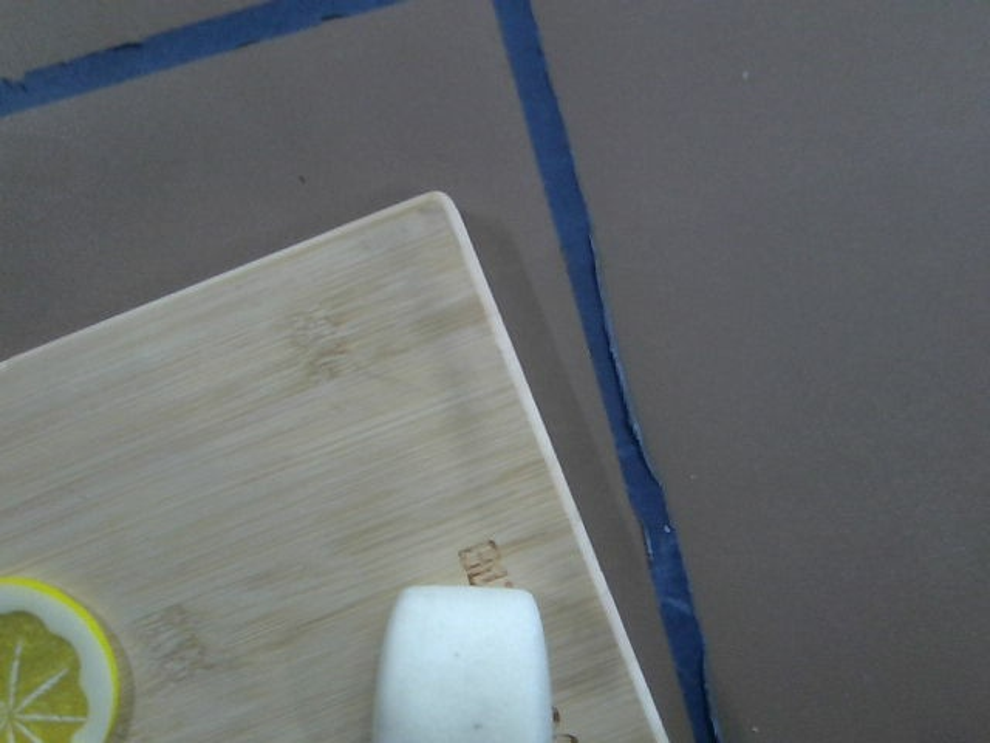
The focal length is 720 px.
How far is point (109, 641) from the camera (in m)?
0.183
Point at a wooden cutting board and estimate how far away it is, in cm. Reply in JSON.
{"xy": [303, 437], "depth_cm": 18.2}
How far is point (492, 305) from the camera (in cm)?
18.3
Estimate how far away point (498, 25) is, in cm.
18.9
